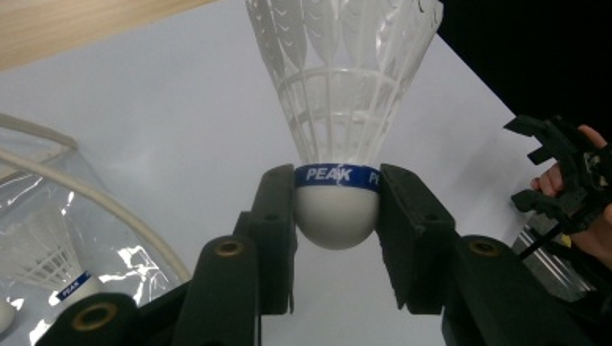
[INFO] depth of the spot at pixel column 235, row 10: 17 inches
[INFO] closest to lens, the spot at pixel column 5, row 209 or the spot at pixel column 435, row 265: the spot at pixel column 435, row 265
[INFO] the white shuttlecock at pixel column 340, row 103 distance from viewpoint: 4 inches
[INFO] range to the spot at pixel column 441, row 74: 21 inches
[INFO] the spot at pixel column 200, row 224 depth estimate: 13 inches
[INFO] measured depth of the spot at pixel column 57, row 231: 11 inches
[INFO] the spot at pixel column 235, row 10–the white shuttlecock at pixel column 340, row 103 distance: 16 inches
[INFO] the spot at pixel column 491, row 331 depth: 2 inches
